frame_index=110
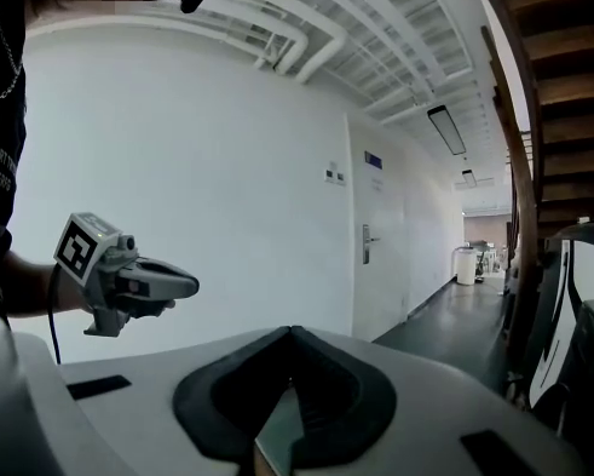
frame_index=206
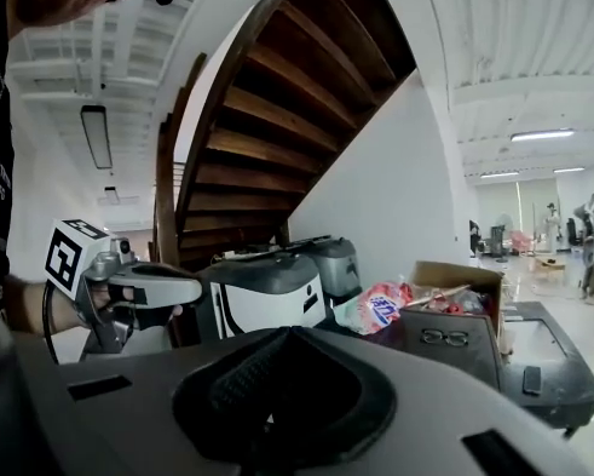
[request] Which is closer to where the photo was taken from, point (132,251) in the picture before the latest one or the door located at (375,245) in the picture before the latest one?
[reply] point (132,251) in the picture before the latest one
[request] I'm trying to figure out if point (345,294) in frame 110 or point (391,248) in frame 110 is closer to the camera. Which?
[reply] point (345,294) in frame 110
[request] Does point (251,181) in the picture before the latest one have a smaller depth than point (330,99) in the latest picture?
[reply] yes
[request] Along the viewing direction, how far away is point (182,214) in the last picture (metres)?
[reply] 1.32 m
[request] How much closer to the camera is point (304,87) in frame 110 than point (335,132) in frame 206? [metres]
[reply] 0.37 m
